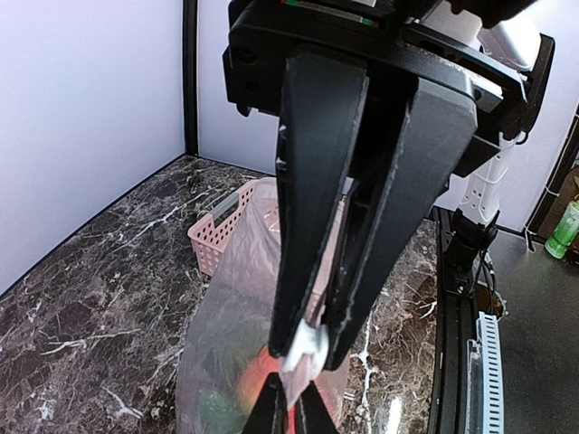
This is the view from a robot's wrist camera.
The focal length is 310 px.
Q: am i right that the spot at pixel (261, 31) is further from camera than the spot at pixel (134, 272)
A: nope
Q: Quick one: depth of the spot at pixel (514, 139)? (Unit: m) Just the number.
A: 0.308
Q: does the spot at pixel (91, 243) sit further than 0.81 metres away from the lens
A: nope
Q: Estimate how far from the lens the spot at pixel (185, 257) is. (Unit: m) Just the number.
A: 0.536
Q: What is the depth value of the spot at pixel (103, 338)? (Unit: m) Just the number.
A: 0.380
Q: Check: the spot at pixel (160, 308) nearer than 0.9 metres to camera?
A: yep
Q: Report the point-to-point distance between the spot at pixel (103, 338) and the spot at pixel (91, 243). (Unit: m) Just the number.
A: 0.230
